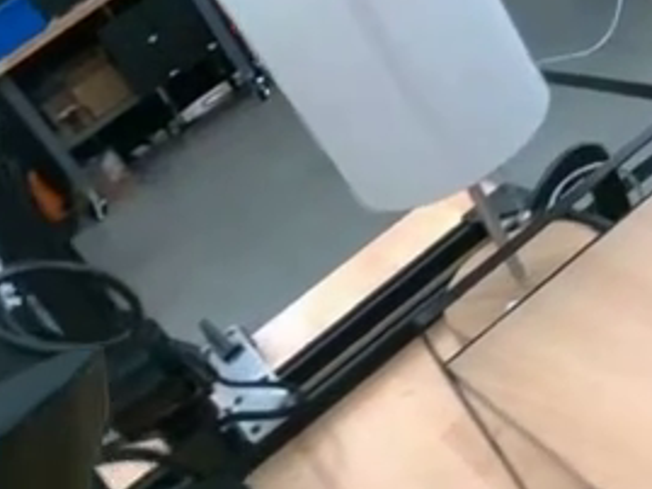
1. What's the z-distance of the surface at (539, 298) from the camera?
About 42.7 cm from the camera.
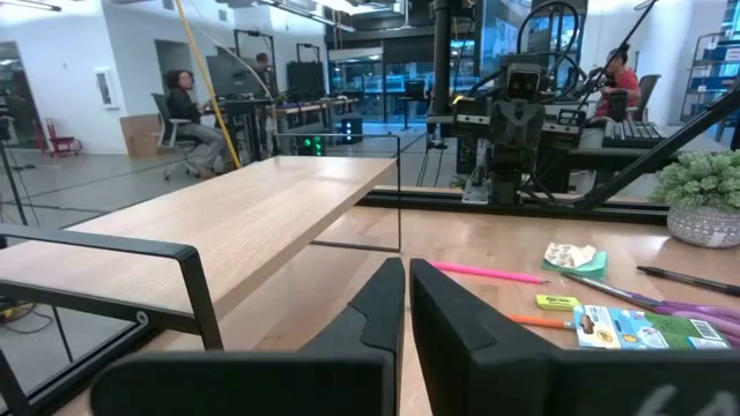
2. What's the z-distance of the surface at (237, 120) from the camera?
About 434.5 cm from the camera.
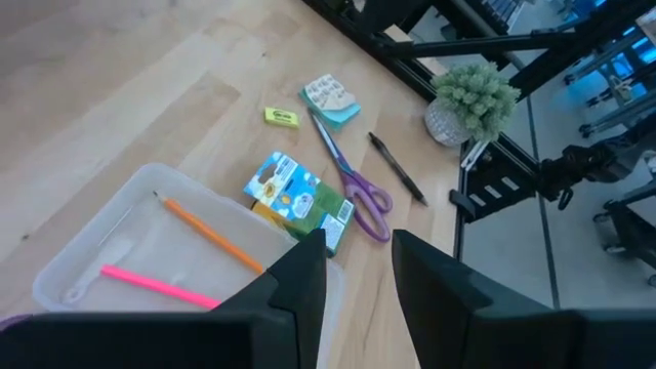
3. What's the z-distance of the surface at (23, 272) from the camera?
About 23.5 cm from the camera.
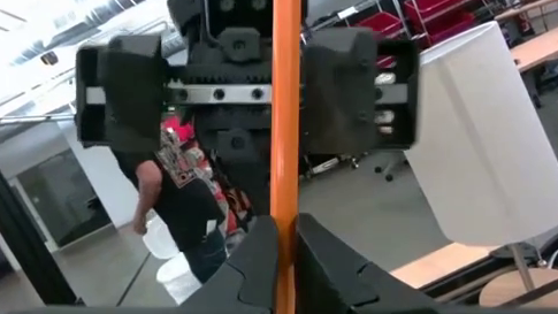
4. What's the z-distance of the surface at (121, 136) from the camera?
About 19.0 cm from the camera.
